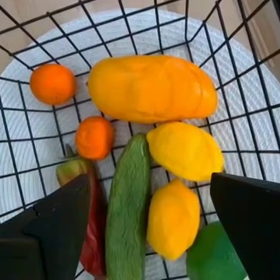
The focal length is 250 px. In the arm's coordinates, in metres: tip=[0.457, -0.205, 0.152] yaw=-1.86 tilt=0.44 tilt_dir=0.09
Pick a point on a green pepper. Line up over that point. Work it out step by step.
Green pepper: pixel (210, 253)
Where the gripper would land: (163, 169)
Offset right in the picture ≈ 0.040 m
Offset up in the picture ≈ -0.071 m
Picture right, in the arm's axes = (cos(yaw), sin(yaw)) = (cos(-1.86), sin(-1.86)) = (-0.285, -0.958)
Picture up, in the arm's axes = (-sin(yaw), cos(yaw)) = (0.958, -0.285)
Move = offset right × picture right + offset up × picture up = 0.040 × (-0.285, -0.958) + (-0.071) × (0.958, -0.285) = (-0.079, -0.018) m
Goal = tip + move = (0.457, -0.205) + (-0.079, -0.018) = (0.378, -0.223) m
Length of the move = √((-0.079)² + (-0.018)²) = 0.081 m
Already lined up (within 0.02 m)? 0.081 ≥ 0.02, so no
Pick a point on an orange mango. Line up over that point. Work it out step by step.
Orange mango: pixel (152, 88)
Where the gripper would land: (163, 169)
Offset right in the picture ≈ -0.007 m
Offset up in the picture ≈ 0.067 m
Picture right, in the arm's axes = (cos(yaw), sin(yaw)) = (cos(-1.86), sin(-1.86)) = (-0.285, -0.958)
Picture up, in the arm's axes = (-sin(yaw), cos(yaw)) = (0.958, -0.285)
Move = offset right × picture right + offset up × picture up = -0.007 × (-0.285, -0.958) + 0.067 × (0.958, -0.285) = (0.066, -0.012) m
Goal = tip + move = (0.457, -0.205) + (0.066, -0.012) = (0.523, -0.217) m
Length of the move = √(0.066² + (-0.012)²) = 0.067 m
Already lined up (within 0.02 m)? 0.067 ≥ 0.02, so no
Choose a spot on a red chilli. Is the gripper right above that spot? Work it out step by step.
Red chilli: pixel (92, 232)
Where the gripper would land: (163, 169)
Offset right in the picture ≈ -0.066 m
Offset up in the picture ≈ -0.061 m
Picture right, in the arm's axes = (cos(yaw), sin(yaw)) = (cos(-1.86), sin(-1.86)) = (-0.285, -0.958)
Picture up, in the arm's axes = (-sin(yaw), cos(yaw)) = (0.958, -0.285)
Move = offset right × picture right + offset up × picture up = -0.066 × (-0.285, -0.958) + (-0.061) × (0.958, -0.285) = (-0.040, 0.081) m
Goal = tip + move = (0.457, -0.205) + (-0.040, 0.081) = (0.417, -0.124) m
Length of the move = √((-0.040)² + 0.081²) = 0.090 m
Lined up (within 0.02 m)? 0.090 ≥ 0.02, so no
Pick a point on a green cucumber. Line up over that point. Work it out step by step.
Green cucumber: pixel (129, 206)
Where the gripper would land: (163, 169)
Offset right in the picture ≈ -0.030 m
Offset up in the picture ≈ -0.034 m
Picture right, in the arm's axes = (cos(yaw), sin(yaw)) = (cos(-1.86), sin(-1.86)) = (-0.285, -0.958)
Picture up, in the arm's axes = (-sin(yaw), cos(yaw)) = (0.958, -0.285)
Move = offset right × picture right + offset up × picture up = -0.030 × (-0.285, -0.958) + (-0.034) × (0.958, -0.285) = (-0.024, 0.038) m
Goal = tip + move = (0.457, -0.205) + (-0.024, 0.038) = (0.433, -0.167) m
Length of the move = √((-0.024)² + 0.038²) = 0.045 m
Already lined up (within 0.02 m)? 0.045 ≥ 0.02, so no
